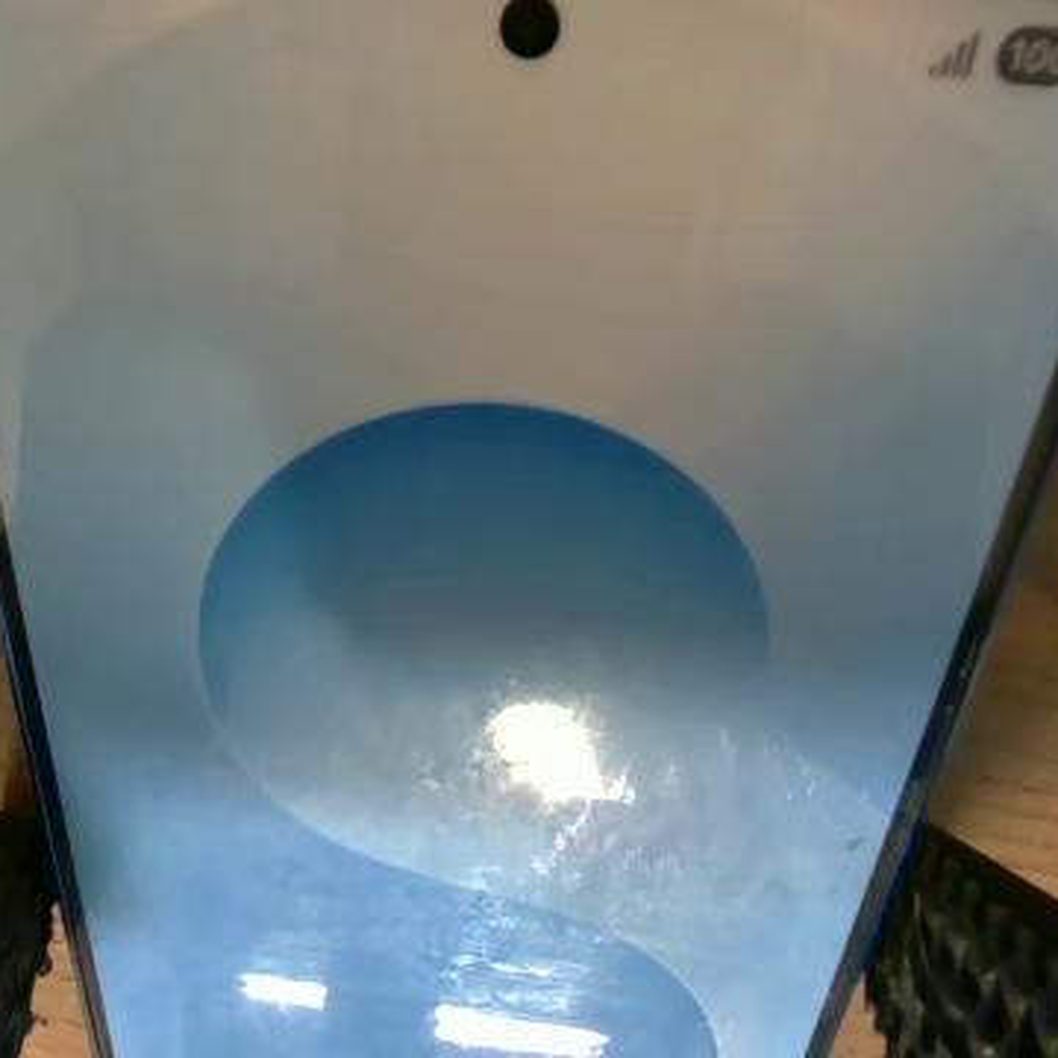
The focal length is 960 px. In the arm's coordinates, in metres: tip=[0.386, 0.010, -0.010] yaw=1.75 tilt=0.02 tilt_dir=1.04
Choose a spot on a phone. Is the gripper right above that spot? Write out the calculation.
Phone: at (521, 327)
Going straight down, the gripper lands at: (456, 868)
Error right in the picture ≈ 0.004 m
Error up in the picture ≈ 0.057 m
Picture right, in the arm's axes = (cos(yaw), sin(yaw)) = (cos(1.75), sin(1.75)) = (-0.178, 0.984)
Picture up, in the arm's axes = (-sin(yaw), cos(yaw)) = (-0.984, -0.178)
Move = error right × picture right + error up × picture up = 0.004 × (-0.178, 0.984) + 0.057 × (-0.984, -0.178) = (-0.057, -0.006) m
New position = tip + move = (0.386, 0.010) + (-0.057, -0.006) = (0.329, 0.004) m
Length of the move = √((-0.057)² + (-0.006)²) = 0.057 m
Lined up (within 0.02 m)? 0.057 ≥ 0.02, so no
